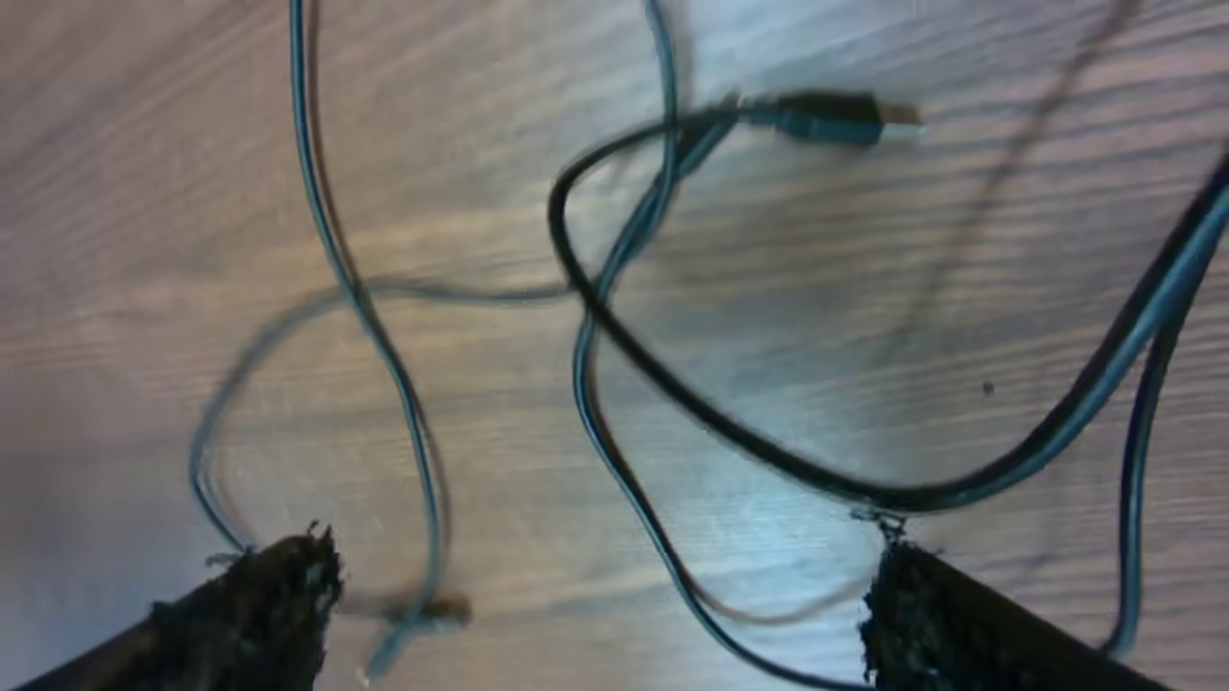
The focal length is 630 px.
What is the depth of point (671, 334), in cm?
22.6
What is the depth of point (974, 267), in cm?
19.3
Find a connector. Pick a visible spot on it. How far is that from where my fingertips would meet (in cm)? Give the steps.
Where the fingertips would meet: pixel (607, 571), depth ≈ 9.5 cm
Connector: pixel (834, 118), depth ≈ 18.6 cm
Forward = object depth - fingertip depth = 18.6 - 9.5 = 9.1 cm
Right of the fingertips ≈ 6.8 cm
Down from the fingertips ≈ -10.2 cm
Straight-line distance = √(forward² + right² + down²) = √(9.1² + 6.8² + (-10.2)²) = 15.3 cm
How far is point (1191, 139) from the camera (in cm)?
16.8
